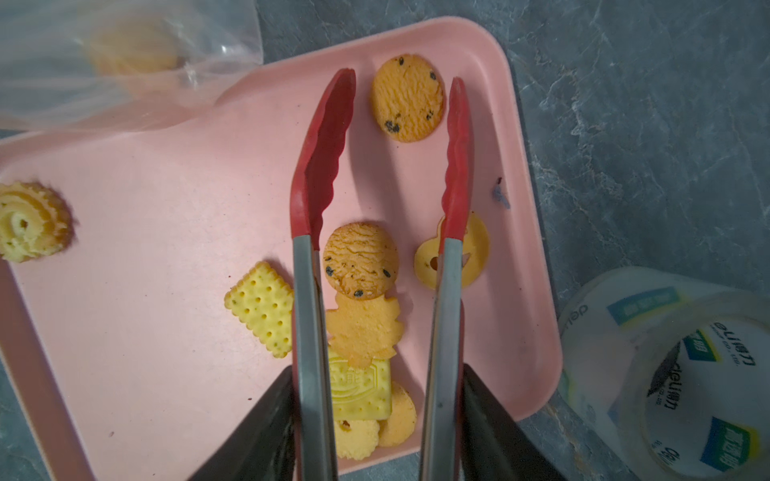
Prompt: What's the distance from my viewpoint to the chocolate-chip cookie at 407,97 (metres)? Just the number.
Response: 0.148

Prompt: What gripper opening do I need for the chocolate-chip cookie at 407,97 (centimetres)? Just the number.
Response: 4.1

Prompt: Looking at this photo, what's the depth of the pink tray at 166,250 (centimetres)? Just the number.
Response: 15.6

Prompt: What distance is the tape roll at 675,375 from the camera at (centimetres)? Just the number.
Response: 17.8

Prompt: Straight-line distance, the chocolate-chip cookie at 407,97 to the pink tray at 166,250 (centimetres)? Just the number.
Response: 16.0

